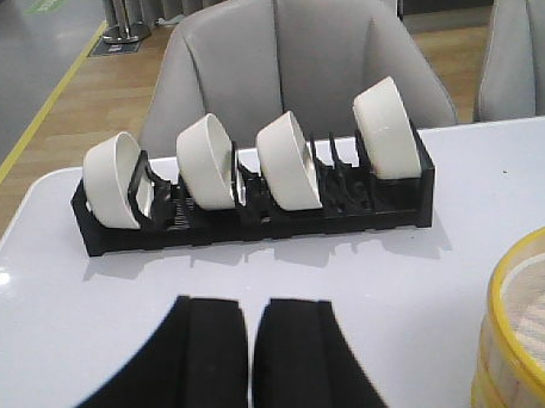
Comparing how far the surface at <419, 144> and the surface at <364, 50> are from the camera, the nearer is the surface at <419, 144>.
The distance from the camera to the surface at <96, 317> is 59.7cm.
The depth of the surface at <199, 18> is 93.7cm.
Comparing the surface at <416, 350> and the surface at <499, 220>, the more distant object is the surface at <499, 220>.
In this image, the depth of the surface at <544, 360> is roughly 38.6cm.
